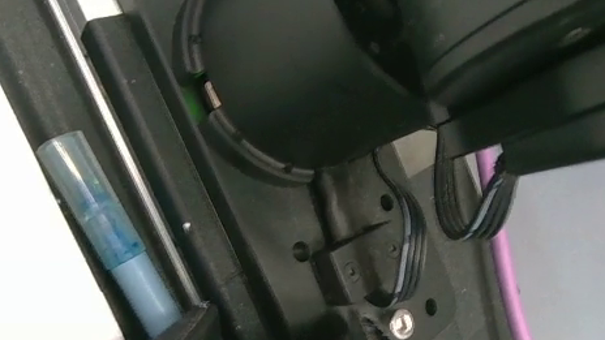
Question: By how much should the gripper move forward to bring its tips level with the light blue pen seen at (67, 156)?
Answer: 23mm

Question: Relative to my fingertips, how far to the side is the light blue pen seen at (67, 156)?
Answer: 55mm left

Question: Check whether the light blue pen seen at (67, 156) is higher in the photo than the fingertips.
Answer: yes

